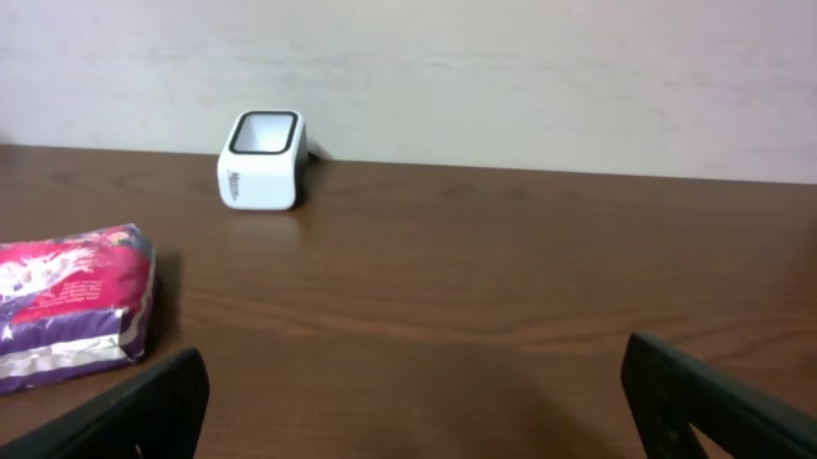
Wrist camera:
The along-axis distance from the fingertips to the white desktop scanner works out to 380 millimeters.
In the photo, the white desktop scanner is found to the left of the gripper.
